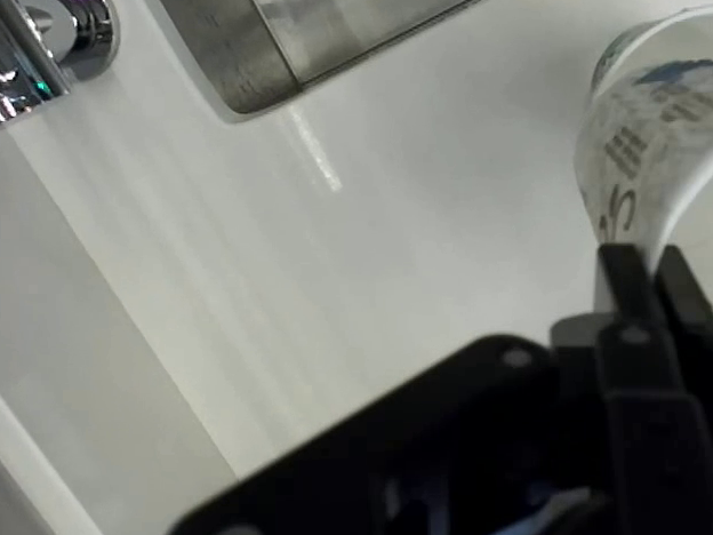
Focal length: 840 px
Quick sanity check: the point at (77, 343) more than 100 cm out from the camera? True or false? false
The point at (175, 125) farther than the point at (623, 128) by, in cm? 22.2 cm
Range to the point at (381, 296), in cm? 43.5 cm
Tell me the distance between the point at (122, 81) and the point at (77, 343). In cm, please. 12.5 cm
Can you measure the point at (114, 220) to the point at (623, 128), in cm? 30.8 cm
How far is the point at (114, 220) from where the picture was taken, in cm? 44.4 cm
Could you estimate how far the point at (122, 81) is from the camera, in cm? 41.7 cm
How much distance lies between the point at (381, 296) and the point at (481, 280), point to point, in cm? 5.2 cm
